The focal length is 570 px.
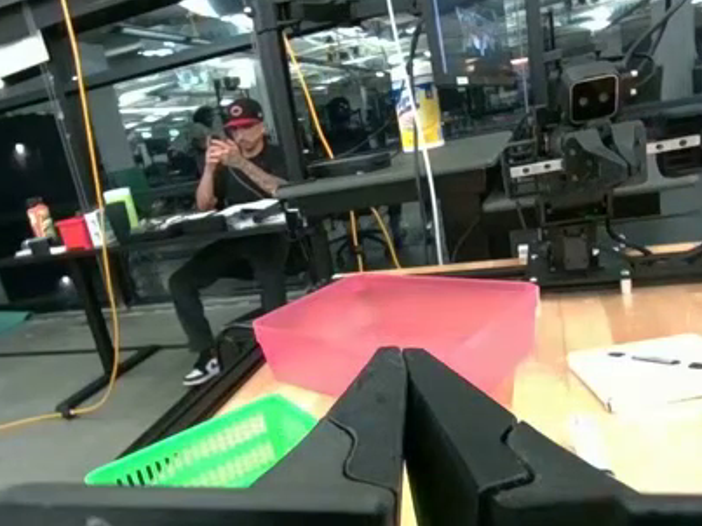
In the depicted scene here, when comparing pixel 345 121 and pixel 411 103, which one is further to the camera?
pixel 345 121

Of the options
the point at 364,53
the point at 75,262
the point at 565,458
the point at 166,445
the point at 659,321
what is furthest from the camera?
the point at 364,53

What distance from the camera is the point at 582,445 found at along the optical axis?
0.410m

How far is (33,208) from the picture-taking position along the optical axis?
2.639 metres

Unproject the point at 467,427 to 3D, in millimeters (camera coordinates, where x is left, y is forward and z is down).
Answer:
(-15, 72, 21)

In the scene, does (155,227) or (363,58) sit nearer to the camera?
(155,227)

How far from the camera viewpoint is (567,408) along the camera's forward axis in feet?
1.534

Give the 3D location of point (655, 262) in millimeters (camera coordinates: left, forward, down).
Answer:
(-382, 713, -1)

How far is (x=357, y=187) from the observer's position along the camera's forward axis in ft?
3.681

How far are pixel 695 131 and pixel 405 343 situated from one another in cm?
36.5

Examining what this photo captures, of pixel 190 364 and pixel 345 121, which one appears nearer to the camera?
pixel 190 364

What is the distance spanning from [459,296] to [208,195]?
229.2 centimetres

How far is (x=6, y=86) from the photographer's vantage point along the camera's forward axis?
387.1cm

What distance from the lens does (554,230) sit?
72.7cm

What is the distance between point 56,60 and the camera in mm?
3701

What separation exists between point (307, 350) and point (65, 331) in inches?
157.97

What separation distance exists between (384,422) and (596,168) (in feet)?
1.722

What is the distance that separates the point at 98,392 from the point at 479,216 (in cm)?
244.4

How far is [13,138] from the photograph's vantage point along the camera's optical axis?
3.950 m

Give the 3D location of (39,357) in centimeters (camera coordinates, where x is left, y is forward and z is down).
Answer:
(200.4, 353.3, 61.0)

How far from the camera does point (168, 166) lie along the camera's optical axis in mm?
3793

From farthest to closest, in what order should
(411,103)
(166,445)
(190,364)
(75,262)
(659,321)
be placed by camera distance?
(190,364), (75,262), (411,103), (659,321), (166,445)

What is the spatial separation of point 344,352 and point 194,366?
2630 millimetres
